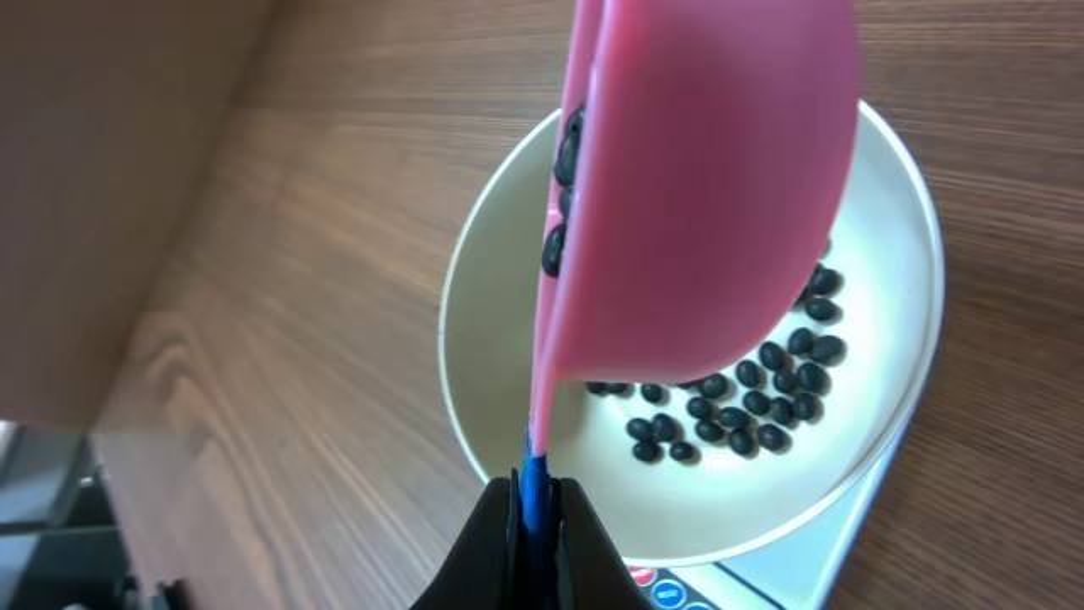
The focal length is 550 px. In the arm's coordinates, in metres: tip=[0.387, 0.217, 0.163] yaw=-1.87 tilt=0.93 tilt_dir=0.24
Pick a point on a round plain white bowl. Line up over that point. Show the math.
Round plain white bowl: at (686, 515)
Spot straight below the gripper: (730, 499)
Offset right in the image ≈ -0.013 m
Offset up in the image ≈ -0.005 m
Image right, in the arm's axes = (cos(yaw), sin(yaw)) = (cos(-1.87), sin(-1.87)) = (-0.295, -0.956)
Image up, in the arm's axes = (-sin(yaw), cos(yaw)) = (0.956, -0.295)
Move = offset right × image right + offset up × image up = -0.013 × (-0.295, -0.956) + (-0.005) × (0.956, -0.295) = (-0.001, 0.014) m
Target = tip + move = (0.387, 0.217) + (-0.001, 0.014) = (0.386, 0.231) m
Distance to move = √((-0.001)² + 0.014²) = 0.014 m
Lined up before the move (within 0.02 m)? 0.014 < 0.02, so yes
